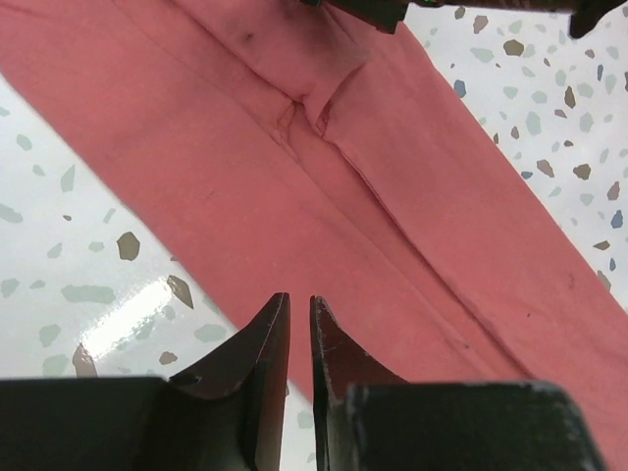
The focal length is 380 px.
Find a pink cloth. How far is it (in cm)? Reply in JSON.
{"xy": [290, 144], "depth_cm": 28.4}
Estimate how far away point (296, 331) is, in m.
0.105
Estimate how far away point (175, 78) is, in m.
0.266
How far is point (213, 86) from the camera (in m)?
0.271
